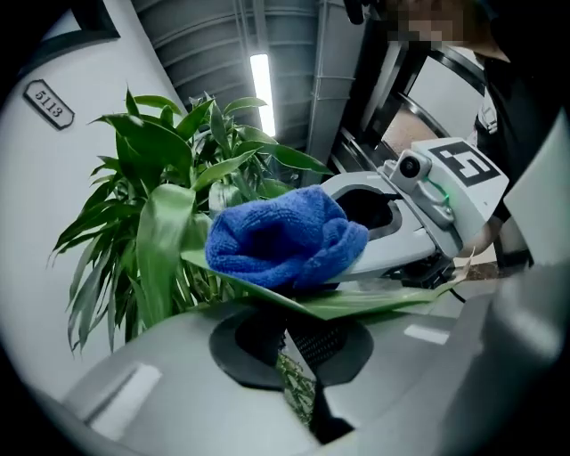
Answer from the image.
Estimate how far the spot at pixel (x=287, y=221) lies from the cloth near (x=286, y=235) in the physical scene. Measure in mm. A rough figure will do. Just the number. 8
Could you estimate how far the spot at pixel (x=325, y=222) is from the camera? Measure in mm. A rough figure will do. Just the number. 73
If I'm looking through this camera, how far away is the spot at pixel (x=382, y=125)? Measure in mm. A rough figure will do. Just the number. 1739
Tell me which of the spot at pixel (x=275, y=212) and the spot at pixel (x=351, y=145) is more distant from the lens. spot at pixel (x=351, y=145)
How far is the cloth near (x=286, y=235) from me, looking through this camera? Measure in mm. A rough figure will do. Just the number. 70
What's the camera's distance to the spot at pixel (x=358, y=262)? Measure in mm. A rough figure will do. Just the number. 83
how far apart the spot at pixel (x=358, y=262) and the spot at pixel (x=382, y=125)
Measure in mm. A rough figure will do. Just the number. 2981
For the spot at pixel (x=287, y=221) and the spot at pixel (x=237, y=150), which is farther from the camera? spot at pixel (x=237, y=150)
